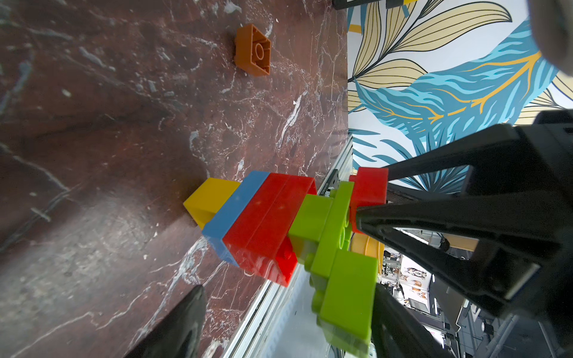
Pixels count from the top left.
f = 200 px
(1) In the eye-in-hand camera, how far vertically is the red brick @ (369, 186) from the gripper's approach line, in cm? Round it. Just the number. Count down as positive.
Solution: -3
(2) How far ahead of the fingertips, along the approach axis, is the red brick @ (369, 186), in cm? Round it. Just the number.
Solution: 5
